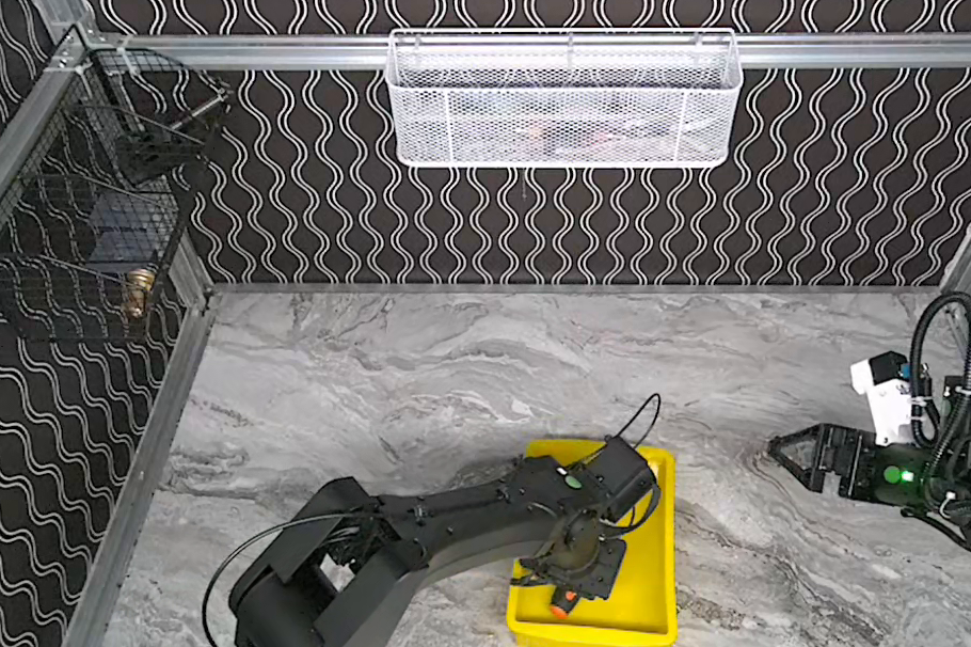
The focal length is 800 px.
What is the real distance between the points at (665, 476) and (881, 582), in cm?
28.0
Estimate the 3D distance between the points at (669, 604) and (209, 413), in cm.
66.5
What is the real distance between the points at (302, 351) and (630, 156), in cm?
55.3
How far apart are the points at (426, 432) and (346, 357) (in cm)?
18.1
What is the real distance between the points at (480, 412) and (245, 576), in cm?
57.5
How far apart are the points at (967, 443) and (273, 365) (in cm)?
88.1
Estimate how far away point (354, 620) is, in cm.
49.0
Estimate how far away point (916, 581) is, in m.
0.934
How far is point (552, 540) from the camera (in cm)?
65.2
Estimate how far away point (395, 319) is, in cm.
119.4
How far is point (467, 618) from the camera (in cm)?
90.7
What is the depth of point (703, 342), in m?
1.167
